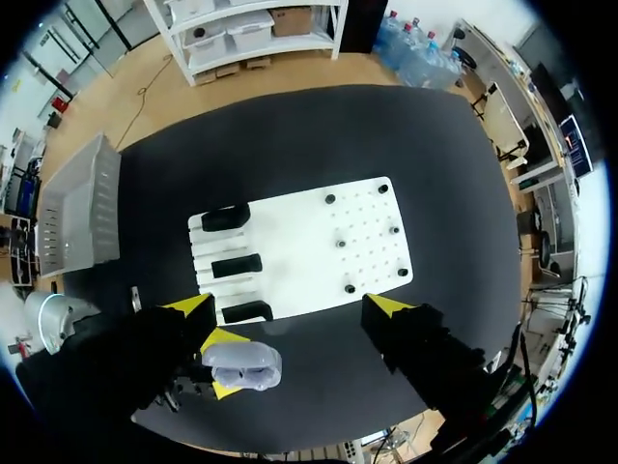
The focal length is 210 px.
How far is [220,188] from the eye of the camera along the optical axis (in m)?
0.274

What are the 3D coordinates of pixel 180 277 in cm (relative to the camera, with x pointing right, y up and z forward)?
(-16.9, -7.6, 25.5)

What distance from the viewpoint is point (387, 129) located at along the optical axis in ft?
0.953

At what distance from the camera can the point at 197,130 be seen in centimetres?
29.0

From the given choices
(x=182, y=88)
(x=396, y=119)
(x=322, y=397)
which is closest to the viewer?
(x=322, y=397)

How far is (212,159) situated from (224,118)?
0.265 feet

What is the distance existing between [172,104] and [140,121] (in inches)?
12.89

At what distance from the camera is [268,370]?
10.8 cm

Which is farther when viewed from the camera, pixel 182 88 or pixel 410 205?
pixel 182 88

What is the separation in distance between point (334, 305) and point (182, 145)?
1.122 feet

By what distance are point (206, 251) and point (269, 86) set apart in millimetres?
1336

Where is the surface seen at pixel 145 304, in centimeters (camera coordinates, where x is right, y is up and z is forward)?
(-24.6, -12.9, 24.6)

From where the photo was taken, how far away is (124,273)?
9.91 inches

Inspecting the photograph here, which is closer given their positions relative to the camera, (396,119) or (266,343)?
(266,343)

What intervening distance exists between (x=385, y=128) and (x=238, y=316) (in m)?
0.357

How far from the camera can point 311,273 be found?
254 mm

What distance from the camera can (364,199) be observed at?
0.879 feet

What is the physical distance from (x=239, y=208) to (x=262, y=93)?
127.0 cm

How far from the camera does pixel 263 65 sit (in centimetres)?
114.2

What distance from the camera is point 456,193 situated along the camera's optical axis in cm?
27.8

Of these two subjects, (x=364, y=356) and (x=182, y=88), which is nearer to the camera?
(x=364, y=356)

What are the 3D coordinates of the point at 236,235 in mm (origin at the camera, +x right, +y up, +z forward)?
(-79, -13, 259)

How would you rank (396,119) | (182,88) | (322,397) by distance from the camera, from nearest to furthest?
(322,397) < (396,119) < (182,88)
